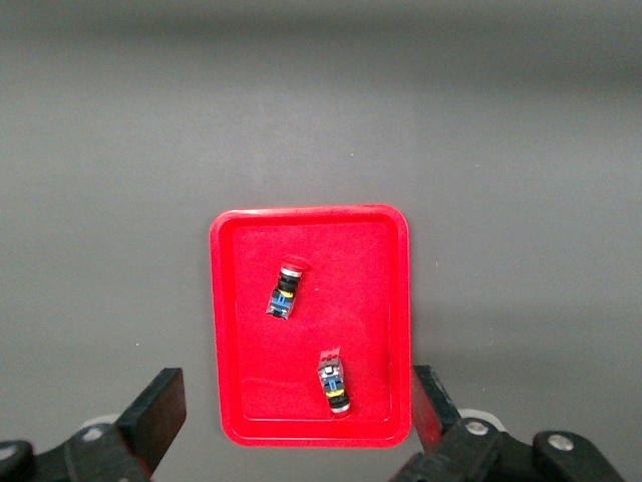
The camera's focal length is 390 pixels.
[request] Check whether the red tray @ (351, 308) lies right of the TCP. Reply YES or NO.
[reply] YES
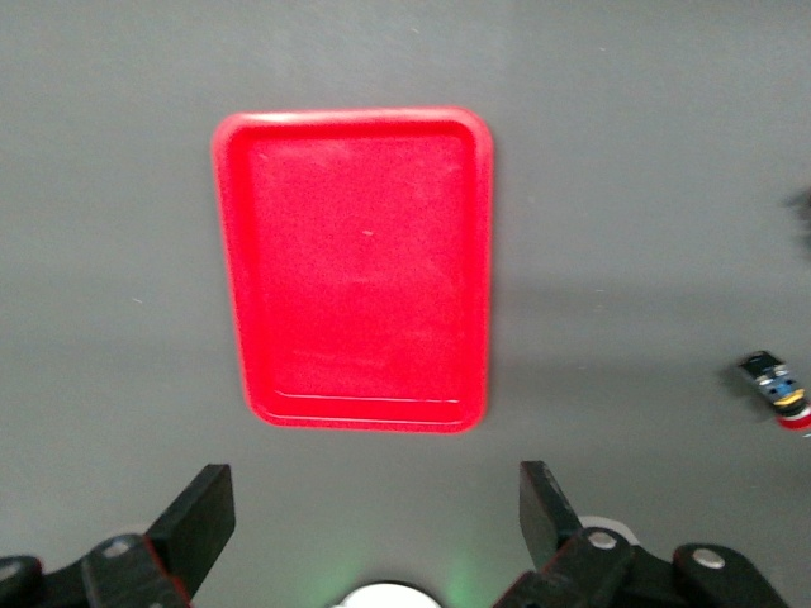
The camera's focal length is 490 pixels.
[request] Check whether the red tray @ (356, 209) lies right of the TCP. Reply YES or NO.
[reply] NO
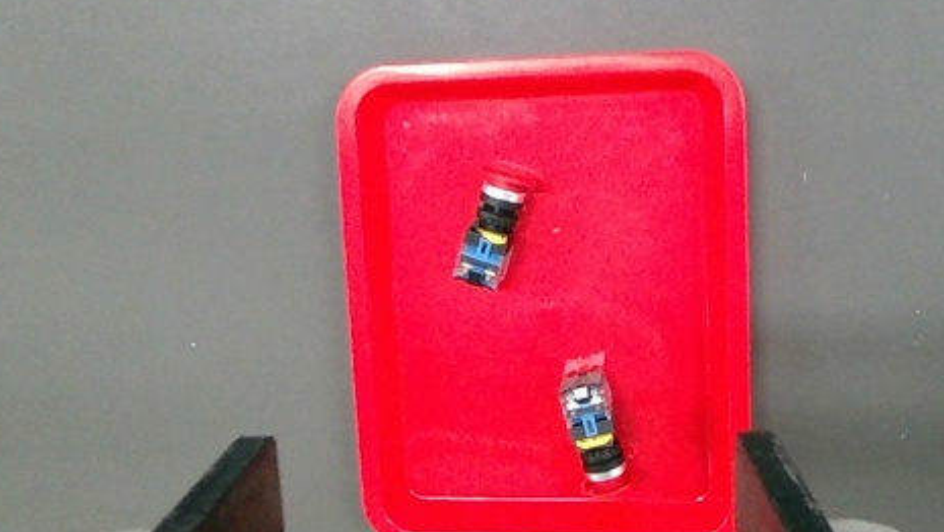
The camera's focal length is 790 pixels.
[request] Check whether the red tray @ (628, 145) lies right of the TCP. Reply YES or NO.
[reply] YES
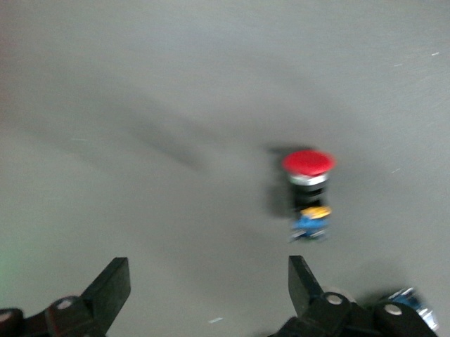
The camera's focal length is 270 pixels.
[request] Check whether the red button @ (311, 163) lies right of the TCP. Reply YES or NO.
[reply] YES
